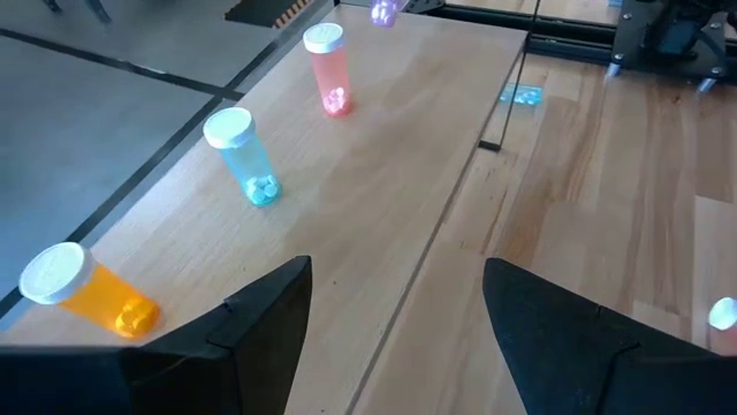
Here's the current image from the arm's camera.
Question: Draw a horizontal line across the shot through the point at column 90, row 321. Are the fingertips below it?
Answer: No.

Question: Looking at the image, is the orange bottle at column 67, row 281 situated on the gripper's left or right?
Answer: That's left.

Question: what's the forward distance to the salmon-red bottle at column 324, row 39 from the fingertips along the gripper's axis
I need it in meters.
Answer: 0.170 meters or so.

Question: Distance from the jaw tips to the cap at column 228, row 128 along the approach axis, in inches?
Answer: 4.1 inches in the pointing direction.

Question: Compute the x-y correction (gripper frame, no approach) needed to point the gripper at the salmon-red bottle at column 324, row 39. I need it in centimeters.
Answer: It's 4.1 centimeters left and 7.7 centimeters up in the gripper's frame.

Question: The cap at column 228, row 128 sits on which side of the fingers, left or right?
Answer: Should be left.

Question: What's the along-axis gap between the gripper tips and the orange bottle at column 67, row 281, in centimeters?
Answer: About 3.9 centimeters.

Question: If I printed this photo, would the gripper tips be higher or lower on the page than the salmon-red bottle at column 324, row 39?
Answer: In the photo, the gripper tips appear lower than the salmon-red bottle at column 324, row 39.

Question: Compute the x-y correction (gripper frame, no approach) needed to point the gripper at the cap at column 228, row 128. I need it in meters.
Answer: To line the gripper up with the cap at column 228, row 128 in its own frame, it should move 0.087 meters left and 0.029 meters up.

